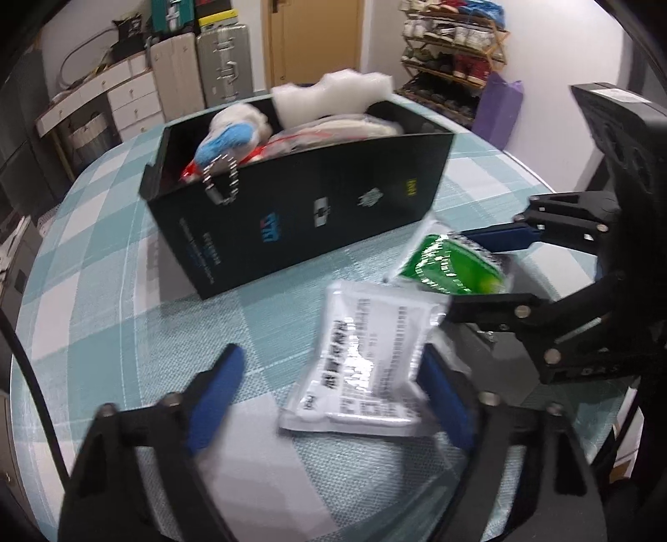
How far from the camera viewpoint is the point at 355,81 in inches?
5.83

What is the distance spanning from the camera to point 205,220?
10.3 centimetres

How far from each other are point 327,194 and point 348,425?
0.110m

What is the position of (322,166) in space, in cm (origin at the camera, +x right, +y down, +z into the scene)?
(-0.4, -5.2, 11.2)

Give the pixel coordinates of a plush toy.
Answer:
(229, 138)

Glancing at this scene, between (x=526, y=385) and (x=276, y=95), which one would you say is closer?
(x=526, y=385)

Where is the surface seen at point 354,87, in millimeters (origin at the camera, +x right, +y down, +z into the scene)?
(16, -139, 150)

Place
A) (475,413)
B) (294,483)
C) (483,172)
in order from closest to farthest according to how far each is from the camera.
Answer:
(475,413), (294,483), (483,172)

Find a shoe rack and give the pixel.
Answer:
[450,46]

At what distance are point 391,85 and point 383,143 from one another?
9.8 centimetres

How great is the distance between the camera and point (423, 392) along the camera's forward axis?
0.318ft

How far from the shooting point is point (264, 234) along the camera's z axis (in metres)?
0.127

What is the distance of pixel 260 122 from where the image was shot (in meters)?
0.143

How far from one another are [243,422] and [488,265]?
0.165 metres

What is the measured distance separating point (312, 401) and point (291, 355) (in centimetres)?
3.2

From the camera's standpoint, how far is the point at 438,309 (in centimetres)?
11.1

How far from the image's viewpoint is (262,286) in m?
0.148

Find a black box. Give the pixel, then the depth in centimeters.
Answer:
[300, 217], 13.1 centimeters

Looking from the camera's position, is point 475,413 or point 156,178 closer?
point 475,413

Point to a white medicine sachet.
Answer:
(367, 359)

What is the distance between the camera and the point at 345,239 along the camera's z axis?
0.533 feet
